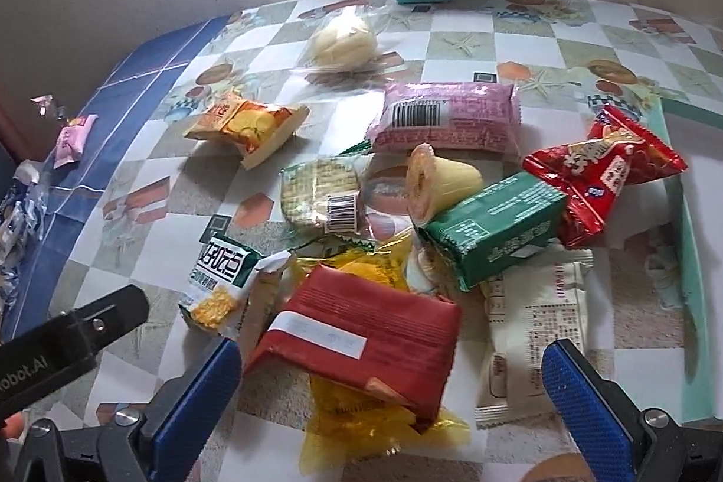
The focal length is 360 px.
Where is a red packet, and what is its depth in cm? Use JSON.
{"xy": [357, 332], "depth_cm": 12.6}
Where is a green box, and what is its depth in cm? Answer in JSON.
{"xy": [478, 234], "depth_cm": 16.8}
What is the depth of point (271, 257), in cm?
18.0
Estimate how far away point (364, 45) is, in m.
0.29
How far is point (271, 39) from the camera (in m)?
0.39
